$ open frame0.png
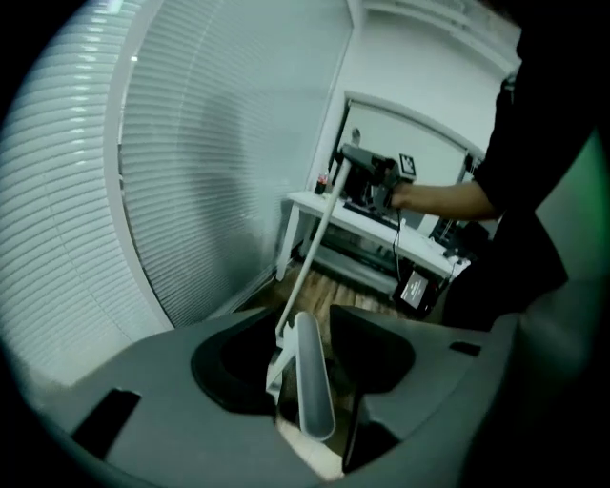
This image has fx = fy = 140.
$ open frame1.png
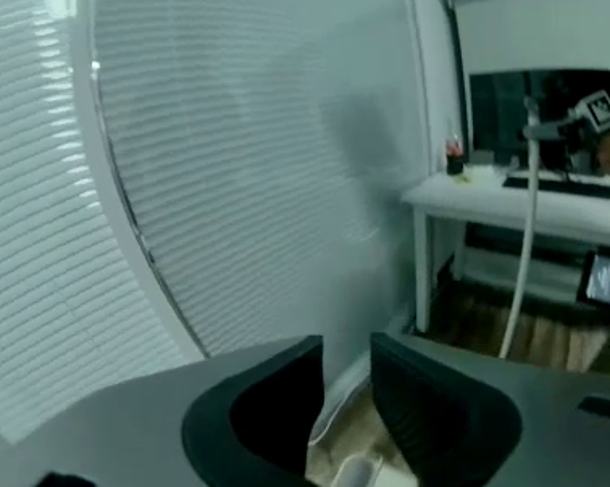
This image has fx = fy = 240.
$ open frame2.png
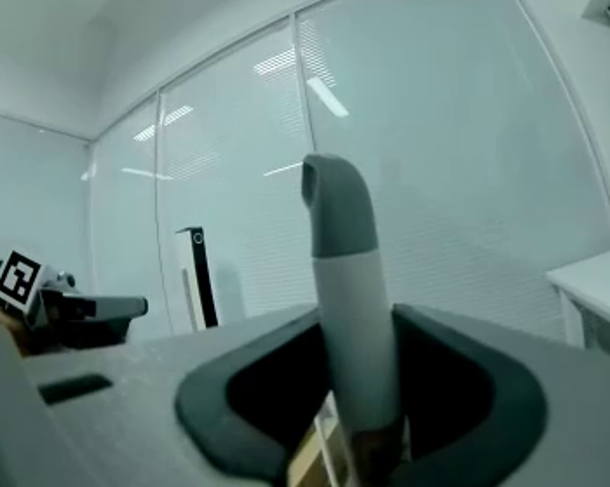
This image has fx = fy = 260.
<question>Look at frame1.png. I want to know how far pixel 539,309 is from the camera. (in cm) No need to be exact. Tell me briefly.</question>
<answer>Somewhere near 92 cm.</answer>
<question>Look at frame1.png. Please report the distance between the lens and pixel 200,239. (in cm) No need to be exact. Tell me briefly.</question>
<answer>50 cm or so.</answer>
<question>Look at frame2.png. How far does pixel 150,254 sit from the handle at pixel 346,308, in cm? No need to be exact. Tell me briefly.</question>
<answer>About 199 cm apart.</answer>
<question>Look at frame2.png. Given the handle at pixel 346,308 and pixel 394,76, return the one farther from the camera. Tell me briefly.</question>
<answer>Pixel 394,76, I'd say.</answer>
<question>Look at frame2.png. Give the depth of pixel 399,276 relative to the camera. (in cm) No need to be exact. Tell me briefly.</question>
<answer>Approximately 102 cm.</answer>
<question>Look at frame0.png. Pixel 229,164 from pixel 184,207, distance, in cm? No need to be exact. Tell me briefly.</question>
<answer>Just about 22 cm.</answer>
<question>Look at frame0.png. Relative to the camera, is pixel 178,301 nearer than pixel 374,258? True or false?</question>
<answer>true</answer>
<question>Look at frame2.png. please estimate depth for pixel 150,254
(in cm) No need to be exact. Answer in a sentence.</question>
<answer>It's about 177 cm away.</answer>
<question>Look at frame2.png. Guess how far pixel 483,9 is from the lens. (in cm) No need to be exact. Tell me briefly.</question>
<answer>Roughly 68 cm.</answer>
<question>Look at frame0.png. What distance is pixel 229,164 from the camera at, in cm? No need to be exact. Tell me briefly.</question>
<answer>Roughly 46 cm from the viewpoint.</answer>
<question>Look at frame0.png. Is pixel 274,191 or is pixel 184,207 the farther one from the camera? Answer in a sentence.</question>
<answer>I think pixel 274,191.</answer>
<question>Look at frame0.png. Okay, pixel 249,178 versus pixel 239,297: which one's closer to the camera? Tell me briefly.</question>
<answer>Pixel 249,178, by the look of it.</answer>
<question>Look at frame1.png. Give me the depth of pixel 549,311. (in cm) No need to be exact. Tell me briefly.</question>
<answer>Maybe 87 cm.</answer>
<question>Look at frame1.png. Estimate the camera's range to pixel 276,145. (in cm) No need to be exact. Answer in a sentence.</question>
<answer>I'd say 56 cm.</answer>
